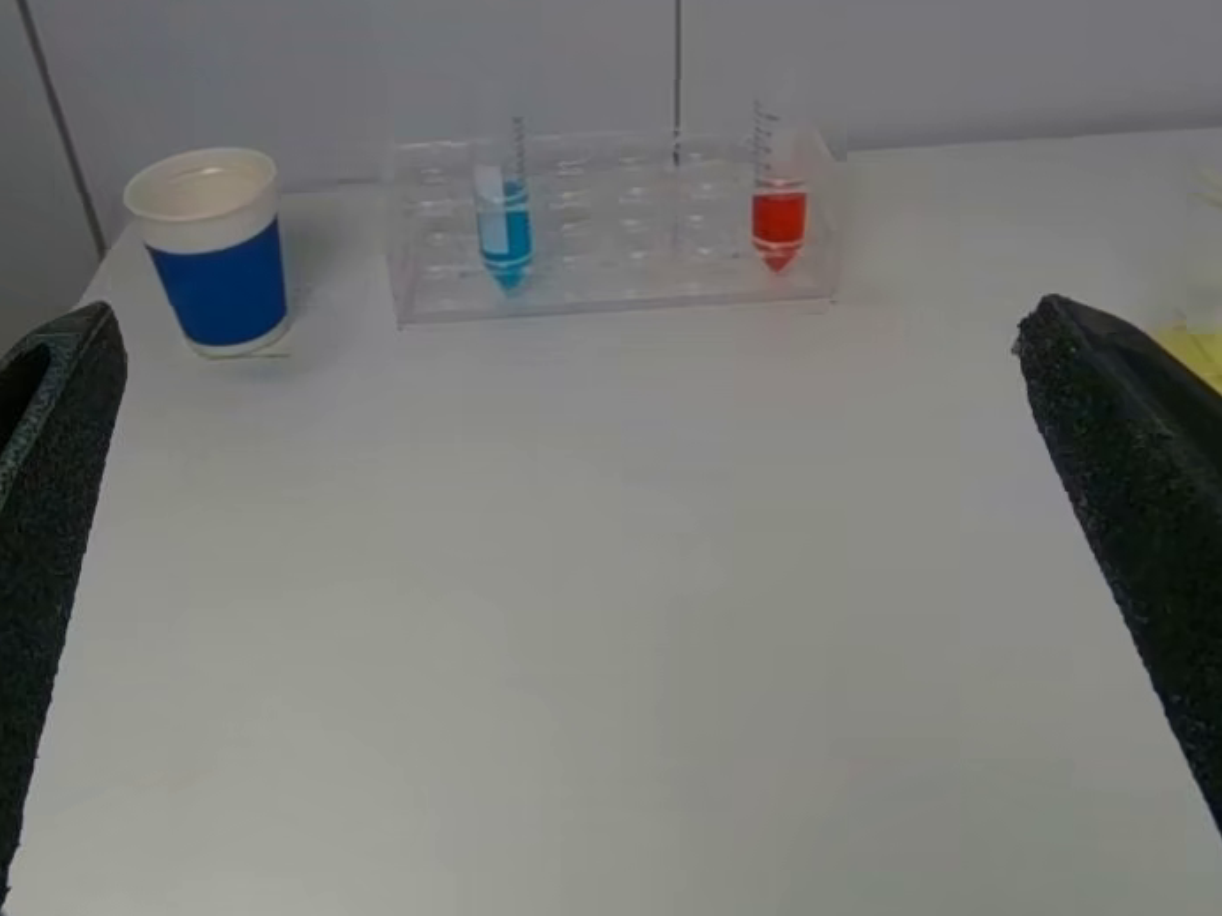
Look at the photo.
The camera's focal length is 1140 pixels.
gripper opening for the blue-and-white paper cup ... 6.6 cm
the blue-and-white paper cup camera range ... 57.5 cm
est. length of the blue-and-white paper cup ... 11.4 cm
